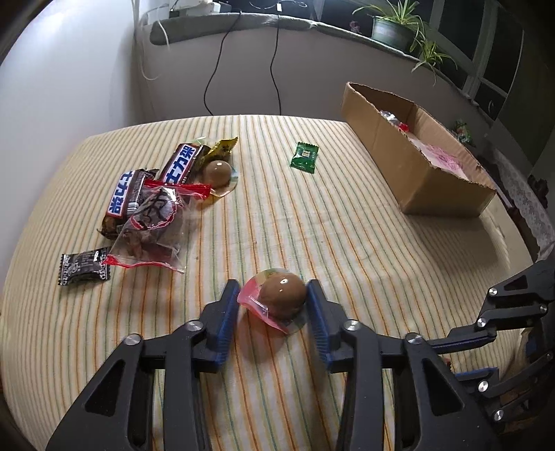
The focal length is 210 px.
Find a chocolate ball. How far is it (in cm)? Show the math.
Pixel: (282, 291)
Endpoints: (275, 318), (290, 272)
Span in pixels = sqrt((290 - 275)^2 + (318 - 272)^2) = 48 px
Physical span ≈ 2.6 cm
Distance = focal length * physical span / span in pixels = 210 * 2.6 / 48 = 11.4 cm
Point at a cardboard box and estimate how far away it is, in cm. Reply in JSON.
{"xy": [423, 188], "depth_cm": 16.2}
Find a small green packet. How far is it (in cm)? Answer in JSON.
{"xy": [303, 160], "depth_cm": 20.9}
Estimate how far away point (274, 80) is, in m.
0.484
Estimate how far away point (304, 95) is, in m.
0.534
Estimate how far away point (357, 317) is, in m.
0.121
